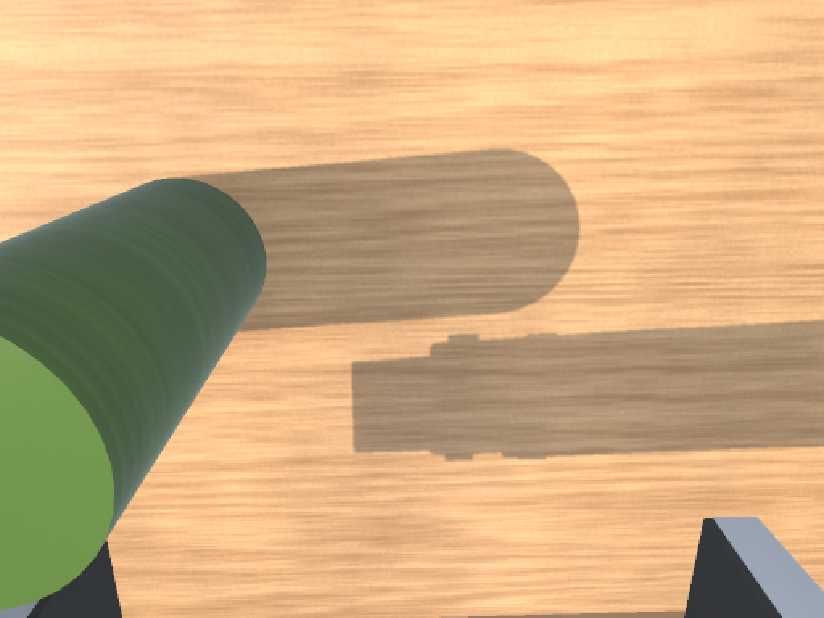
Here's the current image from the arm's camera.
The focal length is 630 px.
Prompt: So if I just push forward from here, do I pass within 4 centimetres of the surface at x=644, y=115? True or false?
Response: False.

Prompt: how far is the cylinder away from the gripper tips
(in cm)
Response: 5.3 centimetres.

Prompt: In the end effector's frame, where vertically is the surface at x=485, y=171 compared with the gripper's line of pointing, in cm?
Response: Up by 5.1 centimetres.

